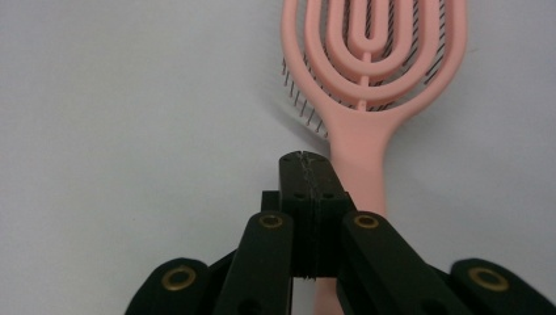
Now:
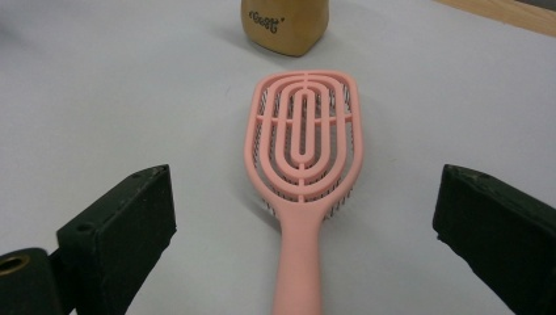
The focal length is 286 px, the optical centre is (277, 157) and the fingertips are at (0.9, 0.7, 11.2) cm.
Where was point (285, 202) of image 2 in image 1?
[339, 108]
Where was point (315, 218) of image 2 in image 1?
[382, 134]
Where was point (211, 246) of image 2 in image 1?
[223, 164]
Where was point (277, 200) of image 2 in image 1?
[328, 103]
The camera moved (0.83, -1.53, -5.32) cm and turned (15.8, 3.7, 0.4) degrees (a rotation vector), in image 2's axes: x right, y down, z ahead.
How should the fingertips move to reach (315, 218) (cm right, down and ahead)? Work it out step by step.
Same point in image 1: (382, 134)
Lens distortion: small
With the camera's turn undone = (382, 134) rotated by (-15.8, -3.7, -0.4) degrees = (363, 213)
Shift in x = 363 − 315 = 48 px
Pixels from centre = 363 − 277 = 86 px
Depth = (focal length × move right − pixels from centre × move ahead) ÷ shift = (286 × 0.83 − 86 × (-5.32)) ÷ 48 = (237.38 − (-457.52)) ÷ 48 = 694.9 ÷ 48 = 14.5 cm
Right of the camera = (x − centre x) × depth ÷ focal length = (315 − 277) × 14.5 ÷ 286 = 1.9 cm
Down from the camera = (y − centre y) × depth ÷ focal length = (218 − 157) × 14.5 ÷ 286 = 3.1 cm
Offset = (right, down, depth) − fingertips = (1.9, 3.1, 14.5) − (0.9, 0.7, 11.2) = (1.0, 2.4, 3.3) cm
Between the fingers? no
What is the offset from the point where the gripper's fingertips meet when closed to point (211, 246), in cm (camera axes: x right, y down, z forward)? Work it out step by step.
Same point in image 1: (223, 164)
Lens distortion: small
With the camera's turn undone = (223, 164) rotated by (-15.8, -3.7, -0.4) degrees = (201, 247)
Shift in x = 201 − 211 = -10 px
Pixels from centre = 201 − 277 = -76 px
Depth = (focal length × move right − pixels from centre × move ahead) ÷ shift = (286 × 0.83 − (-76) × (-5.32)) ÷ (-10) = (237.38 − 404.32) ÷ (-10) = -166.94 ÷ (-10) = 16.7 cm
Right of the camera = (x − centre x) × depth ÷ focal length = (211 − 277) × 16.7 ÷ 286 = -3.9 cm
Down from the camera = (y − centre y) × depth ÷ focal length = (246 − 157) × 16.7 ÷ 286 = 5.2 cm
Offset = (right, down, depth) − fingertips = (-3.9, 5.2, 16.7) − (0.9, 0.7, 11.2) = (-4.8, 4.5, 5.5) cm
Between the fingers? no
